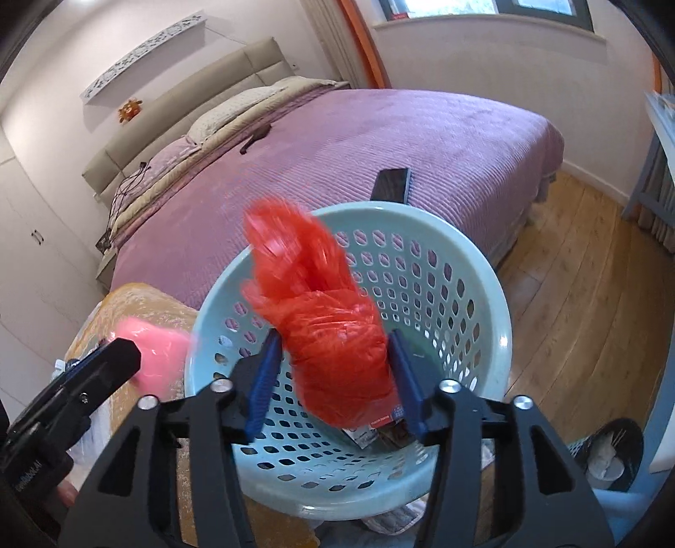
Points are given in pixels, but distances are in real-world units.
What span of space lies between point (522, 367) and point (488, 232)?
48.0 centimetres

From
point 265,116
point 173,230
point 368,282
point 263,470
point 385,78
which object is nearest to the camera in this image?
point 263,470

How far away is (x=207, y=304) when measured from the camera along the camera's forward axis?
0.781 feet

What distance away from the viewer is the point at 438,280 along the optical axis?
0.230 meters

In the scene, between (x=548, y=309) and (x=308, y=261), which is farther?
(x=548, y=309)

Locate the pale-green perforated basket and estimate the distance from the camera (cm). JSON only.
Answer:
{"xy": [502, 337], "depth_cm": 12.9}

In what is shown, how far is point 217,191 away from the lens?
35.97 inches

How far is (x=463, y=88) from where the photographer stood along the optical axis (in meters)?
1.222

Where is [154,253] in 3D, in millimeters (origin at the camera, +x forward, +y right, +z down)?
(825, -707, -77)

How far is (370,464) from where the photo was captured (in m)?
0.204

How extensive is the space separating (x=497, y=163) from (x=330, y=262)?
601 millimetres

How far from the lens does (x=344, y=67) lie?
5.841ft

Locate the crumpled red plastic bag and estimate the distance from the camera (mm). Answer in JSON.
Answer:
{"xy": [324, 321], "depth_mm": 114}

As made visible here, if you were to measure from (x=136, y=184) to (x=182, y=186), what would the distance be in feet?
1.154

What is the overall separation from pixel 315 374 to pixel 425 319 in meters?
0.225

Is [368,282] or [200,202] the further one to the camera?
[200,202]

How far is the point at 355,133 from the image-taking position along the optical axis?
2.580 ft

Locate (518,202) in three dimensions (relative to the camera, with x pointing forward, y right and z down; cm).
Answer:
(59.4, 52.1, -20.5)

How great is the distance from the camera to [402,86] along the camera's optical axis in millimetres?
1625
